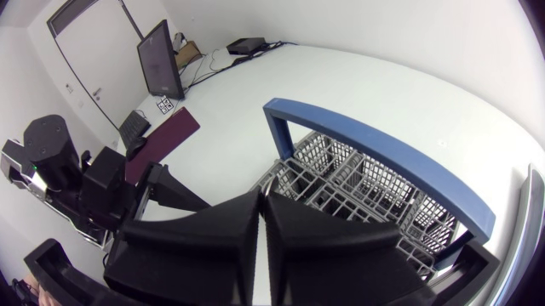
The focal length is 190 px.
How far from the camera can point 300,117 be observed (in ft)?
0.452

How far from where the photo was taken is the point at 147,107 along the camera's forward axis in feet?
3.348

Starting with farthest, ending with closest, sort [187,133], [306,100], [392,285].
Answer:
[187,133] → [306,100] → [392,285]

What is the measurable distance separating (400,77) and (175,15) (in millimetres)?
2285

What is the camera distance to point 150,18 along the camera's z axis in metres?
1.729

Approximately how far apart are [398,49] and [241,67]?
65.5cm

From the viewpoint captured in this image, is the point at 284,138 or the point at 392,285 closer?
the point at 392,285

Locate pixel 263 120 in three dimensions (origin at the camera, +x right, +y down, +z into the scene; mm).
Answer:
(-3, -61, 508)

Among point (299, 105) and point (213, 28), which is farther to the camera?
point (213, 28)

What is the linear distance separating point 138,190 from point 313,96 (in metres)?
0.462

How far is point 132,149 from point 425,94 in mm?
1003

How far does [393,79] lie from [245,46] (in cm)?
71.3

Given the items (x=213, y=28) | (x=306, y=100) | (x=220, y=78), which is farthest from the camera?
(x=213, y=28)

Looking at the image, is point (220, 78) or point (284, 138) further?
point (220, 78)

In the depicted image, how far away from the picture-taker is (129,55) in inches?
71.98

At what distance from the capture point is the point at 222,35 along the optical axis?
1.311 meters

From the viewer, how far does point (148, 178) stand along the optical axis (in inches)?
7.84

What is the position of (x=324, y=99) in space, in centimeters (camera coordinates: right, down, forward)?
(15.7, -11.6, 48.2)

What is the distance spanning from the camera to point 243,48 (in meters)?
0.909

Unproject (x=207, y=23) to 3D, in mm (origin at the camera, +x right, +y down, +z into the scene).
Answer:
(-476, -997, 1335)

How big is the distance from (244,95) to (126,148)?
2.022 ft

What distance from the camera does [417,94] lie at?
372mm

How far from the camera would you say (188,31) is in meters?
1.780
